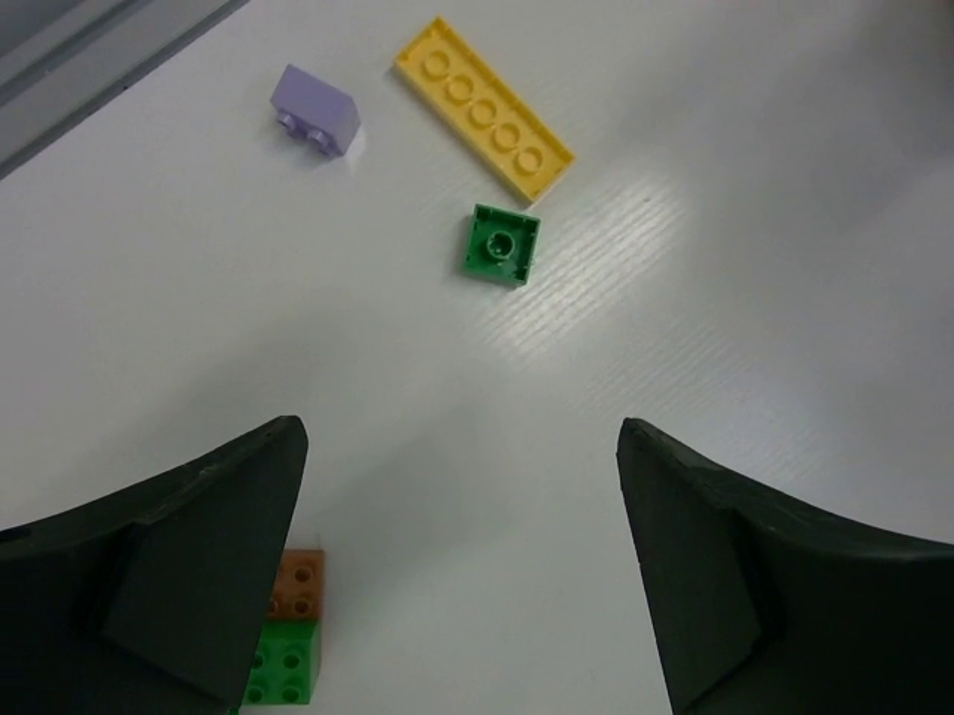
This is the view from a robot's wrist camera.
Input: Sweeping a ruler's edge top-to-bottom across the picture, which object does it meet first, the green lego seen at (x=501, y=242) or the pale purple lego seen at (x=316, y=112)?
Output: the pale purple lego
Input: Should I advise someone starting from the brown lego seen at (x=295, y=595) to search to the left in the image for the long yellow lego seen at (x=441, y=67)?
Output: no
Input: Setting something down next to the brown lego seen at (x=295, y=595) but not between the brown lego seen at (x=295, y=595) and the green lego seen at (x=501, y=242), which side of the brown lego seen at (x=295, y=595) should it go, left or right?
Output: left
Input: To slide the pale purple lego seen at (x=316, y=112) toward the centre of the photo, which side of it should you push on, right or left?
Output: left
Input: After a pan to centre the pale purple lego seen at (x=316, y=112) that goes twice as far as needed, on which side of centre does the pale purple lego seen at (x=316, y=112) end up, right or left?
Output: right
